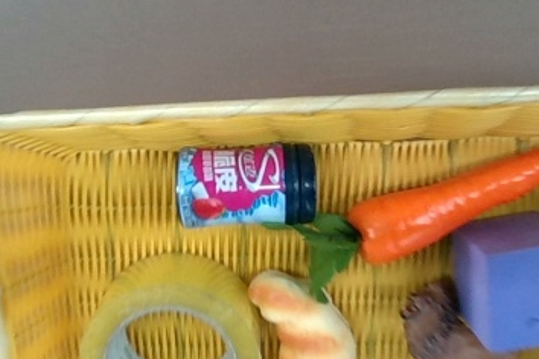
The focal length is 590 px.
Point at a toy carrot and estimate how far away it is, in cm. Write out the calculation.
Pixel: (448, 210)
Edge pixels: (310, 261), (529, 150)
Apparent size = √((529 - 310)² + (261 - 150)²) = 246 px
Real size ≈ 15.1 cm
Depth = focal length × real size / apparent size = 590 × 15.1 / 246 = 36.2 cm
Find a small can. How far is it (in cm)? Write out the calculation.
Pixel: (245, 187)
Edge pixels: (176, 187), (316, 183)
Apparent size = √((316 - 176)² + (187 - 183)²) = 140 px
Real size ≈ 7.8 cm
Depth = focal length × real size / apparent size = 590 × 7.8 / 140 = 32.9 cm
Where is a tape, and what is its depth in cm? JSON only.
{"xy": [171, 344], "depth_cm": 41.5}
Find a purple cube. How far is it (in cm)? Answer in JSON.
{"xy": [518, 280], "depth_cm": 33.6}
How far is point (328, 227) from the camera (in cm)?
37.1
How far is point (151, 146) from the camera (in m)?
0.359
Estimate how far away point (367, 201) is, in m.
0.358
